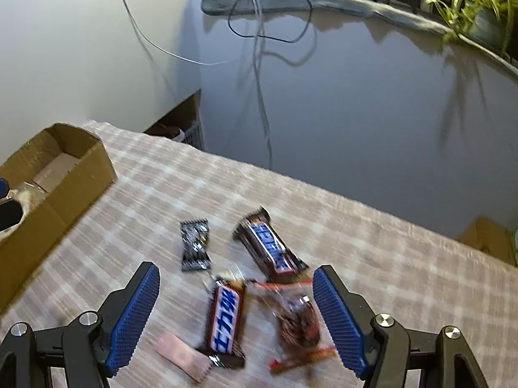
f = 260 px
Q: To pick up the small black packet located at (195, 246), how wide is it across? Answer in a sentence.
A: I'd estimate 2.5 centimeters.
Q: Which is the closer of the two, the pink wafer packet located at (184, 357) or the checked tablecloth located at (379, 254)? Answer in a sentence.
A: It's the pink wafer packet.
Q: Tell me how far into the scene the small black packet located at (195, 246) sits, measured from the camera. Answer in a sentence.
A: It's 24.3 centimeters away.
